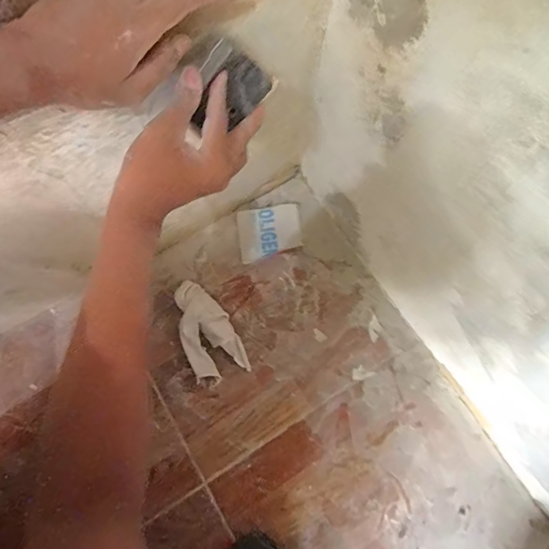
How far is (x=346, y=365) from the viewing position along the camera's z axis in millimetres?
593

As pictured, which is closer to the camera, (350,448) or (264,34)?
(264,34)

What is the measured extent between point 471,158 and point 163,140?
0.25m

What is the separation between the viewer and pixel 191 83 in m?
0.32

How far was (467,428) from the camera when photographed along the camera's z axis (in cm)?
56.8

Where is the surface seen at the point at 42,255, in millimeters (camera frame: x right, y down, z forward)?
(-272, -22, 473)

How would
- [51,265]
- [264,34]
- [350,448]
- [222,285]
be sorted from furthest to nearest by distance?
[222,285] > [350,448] > [51,265] > [264,34]

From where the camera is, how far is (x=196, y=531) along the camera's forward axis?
52.7 centimetres

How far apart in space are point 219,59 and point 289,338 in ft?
1.29

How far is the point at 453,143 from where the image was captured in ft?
1.08

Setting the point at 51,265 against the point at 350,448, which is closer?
the point at 51,265

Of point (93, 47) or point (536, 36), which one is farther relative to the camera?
point (93, 47)

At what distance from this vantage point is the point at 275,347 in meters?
0.60

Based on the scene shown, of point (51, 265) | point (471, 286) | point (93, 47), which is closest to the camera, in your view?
point (93, 47)

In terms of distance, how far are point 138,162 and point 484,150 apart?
0.883ft

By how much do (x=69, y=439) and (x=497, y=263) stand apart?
57.3 centimetres

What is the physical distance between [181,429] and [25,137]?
0.41 meters

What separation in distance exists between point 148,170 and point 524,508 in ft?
2.05

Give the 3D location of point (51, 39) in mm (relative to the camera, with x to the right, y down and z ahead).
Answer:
(-148, -156, 268)

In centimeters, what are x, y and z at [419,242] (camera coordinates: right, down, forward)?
(16.7, -3.7, 46.5)

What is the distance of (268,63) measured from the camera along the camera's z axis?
40.9 centimetres

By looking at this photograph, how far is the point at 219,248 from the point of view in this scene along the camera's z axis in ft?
2.11

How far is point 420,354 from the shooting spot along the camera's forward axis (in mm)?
591
